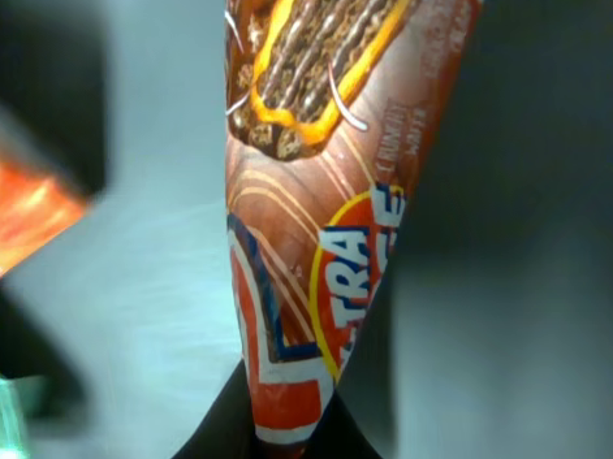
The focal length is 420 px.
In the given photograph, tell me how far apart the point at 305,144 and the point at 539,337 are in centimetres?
9.7

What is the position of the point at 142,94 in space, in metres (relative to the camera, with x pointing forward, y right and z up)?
(0.112, -0.045, 0.037)

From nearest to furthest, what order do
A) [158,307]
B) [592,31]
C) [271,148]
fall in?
1. [271,148]
2. [592,31]
3. [158,307]

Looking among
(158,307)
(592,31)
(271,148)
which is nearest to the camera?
(271,148)

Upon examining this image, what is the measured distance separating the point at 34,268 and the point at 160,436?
0.066 meters

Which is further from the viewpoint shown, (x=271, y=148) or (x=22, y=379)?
(x=22, y=379)

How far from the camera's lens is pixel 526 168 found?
0.358 feet

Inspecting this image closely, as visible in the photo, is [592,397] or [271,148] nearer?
[271,148]

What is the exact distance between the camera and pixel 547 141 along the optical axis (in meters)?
0.107

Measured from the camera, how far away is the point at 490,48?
0.105 metres

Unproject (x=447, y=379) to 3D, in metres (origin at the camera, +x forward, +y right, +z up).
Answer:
(0.121, 0.039, -0.042)

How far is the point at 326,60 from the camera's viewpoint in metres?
0.052

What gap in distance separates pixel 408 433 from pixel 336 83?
0.109m

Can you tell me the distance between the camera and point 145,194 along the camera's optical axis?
117 millimetres

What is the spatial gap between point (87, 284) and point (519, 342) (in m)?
0.124

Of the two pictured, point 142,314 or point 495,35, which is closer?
point 495,35

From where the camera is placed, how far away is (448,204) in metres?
0.112

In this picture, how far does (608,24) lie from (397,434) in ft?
0.387

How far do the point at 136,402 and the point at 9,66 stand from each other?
10.7 centimetres

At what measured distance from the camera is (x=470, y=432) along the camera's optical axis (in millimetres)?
123

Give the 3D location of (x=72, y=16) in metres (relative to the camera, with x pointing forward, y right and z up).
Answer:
(0.108, -0.062, 0.057)

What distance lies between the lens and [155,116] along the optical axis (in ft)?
0.371

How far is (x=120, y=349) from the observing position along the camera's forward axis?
127 mm
